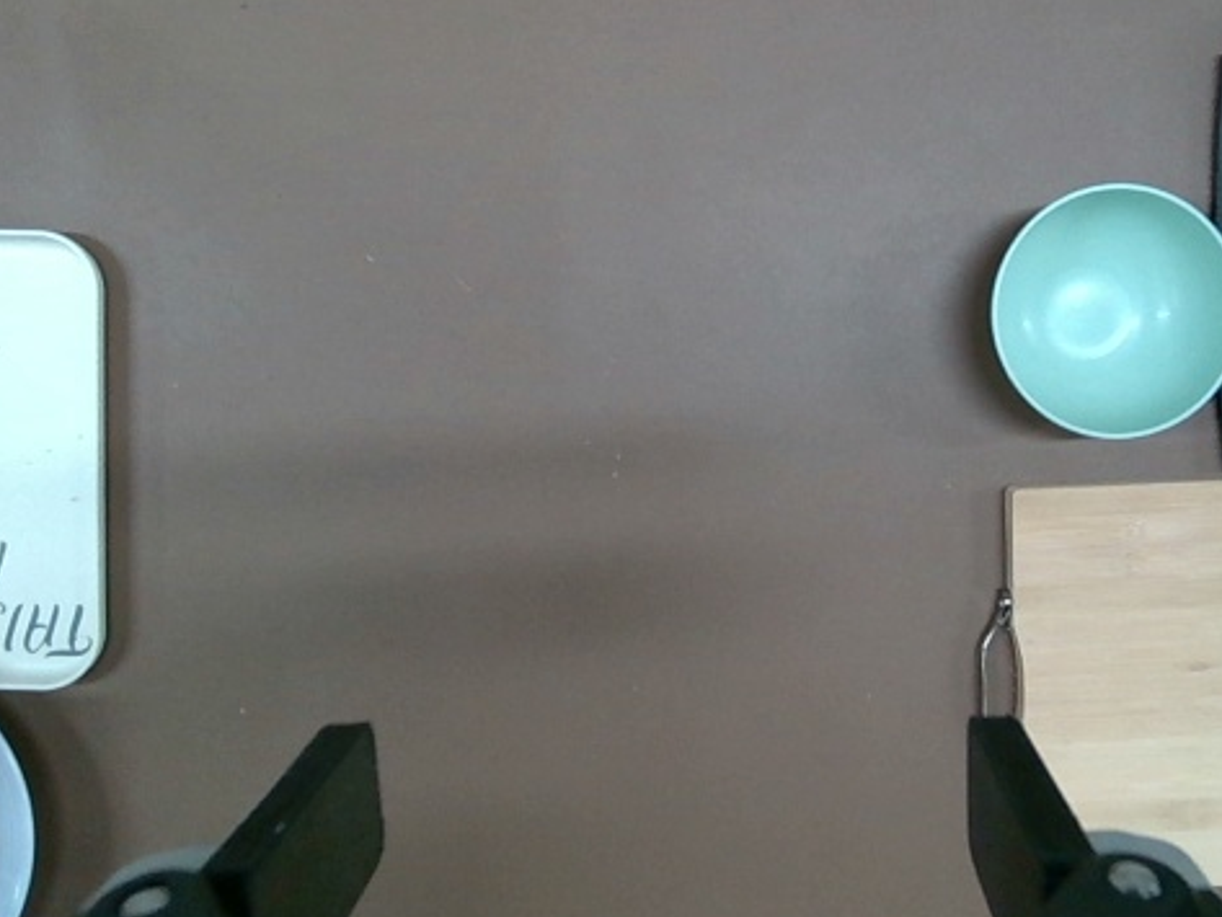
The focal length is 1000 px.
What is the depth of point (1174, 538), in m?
0.567
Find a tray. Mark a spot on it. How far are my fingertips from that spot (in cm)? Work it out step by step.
Where the fingertips would meet: at (676, 734), depth ≈ 16.4 cm
Tray: at (3, 300), depth ≈ 56.9 cm
Ahead = object depth - fingertip depth = 56.9 - 16.4 = 40.5 cm
Right of the fingertips ≈ -41.4 cm
Down from the fingertips ≈ -10.0 cm
Total distance = √(ahead² + right² + down²) = √(40.5² + (-41.4)² + (-10.0)²) = 58.8 cm
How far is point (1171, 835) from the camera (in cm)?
57.1
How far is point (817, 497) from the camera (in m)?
0.577
